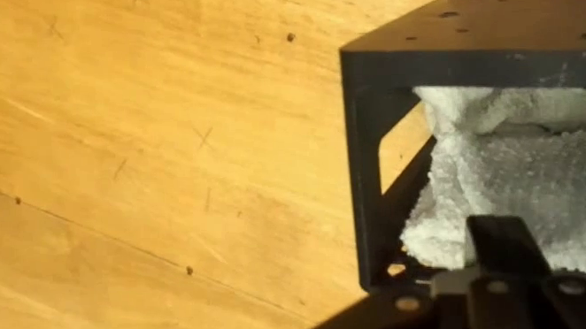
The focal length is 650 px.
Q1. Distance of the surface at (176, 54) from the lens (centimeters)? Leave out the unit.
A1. 37.0

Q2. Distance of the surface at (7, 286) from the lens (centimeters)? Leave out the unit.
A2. 50.9

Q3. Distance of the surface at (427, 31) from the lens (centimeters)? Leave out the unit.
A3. 19.8

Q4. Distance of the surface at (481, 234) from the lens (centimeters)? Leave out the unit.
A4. 15.1

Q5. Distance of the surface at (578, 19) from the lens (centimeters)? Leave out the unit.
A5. 19.6

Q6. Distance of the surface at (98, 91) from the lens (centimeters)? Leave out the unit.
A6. 40.4

